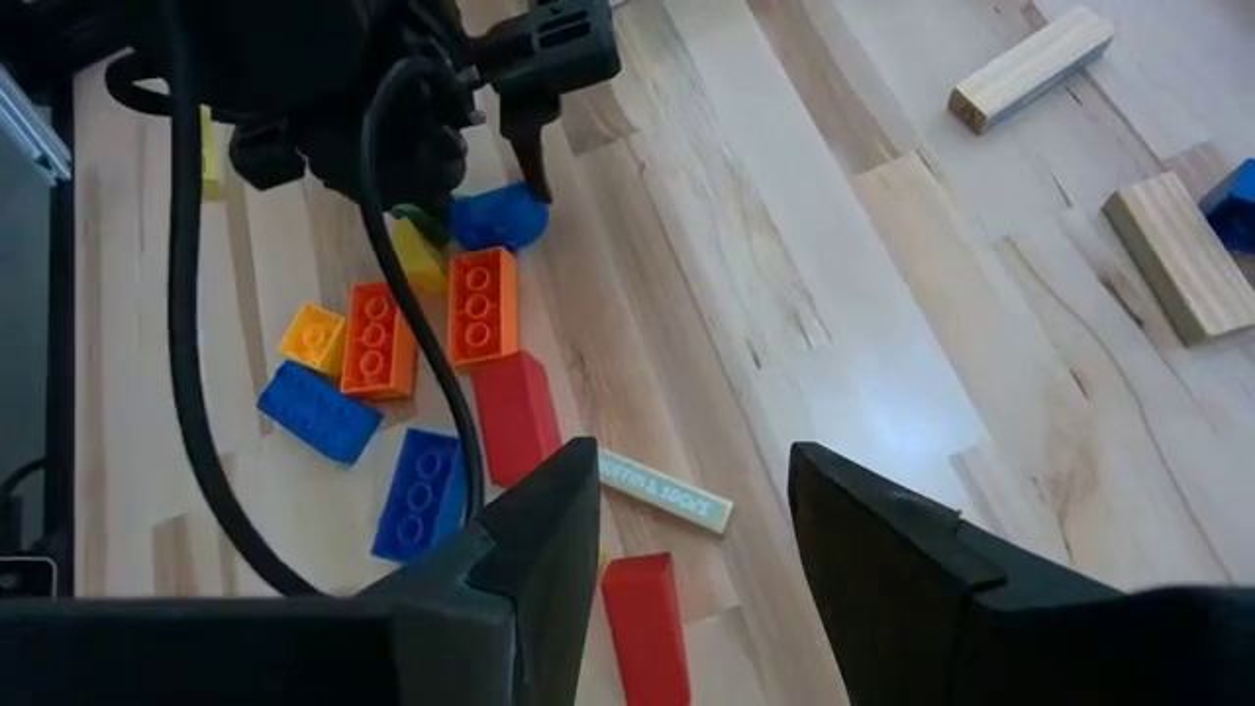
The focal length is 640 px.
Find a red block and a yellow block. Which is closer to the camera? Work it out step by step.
Red block: pixel (638, 585), depth ~ 27.9 cm
Yellow block: pixel (310, 344), depth ~ 35.3 cm
Depths: 27.9 < 35.3
Answer: red block
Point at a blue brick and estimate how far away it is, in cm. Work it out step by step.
Position in the image: (334, 422)
Edge pixels: (302, 438), (334, 387)
Size in the image = sqrt((334 - 302)**2 + (438 - 387)**2) = 60 px
Actual size ~ 3.2 cm
Depth = focal length * actual size / size in the image = 640 * 3.2 / 60 = 34.1 cm
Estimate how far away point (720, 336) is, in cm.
32.4
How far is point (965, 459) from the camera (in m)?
0.28
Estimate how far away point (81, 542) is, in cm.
37.5
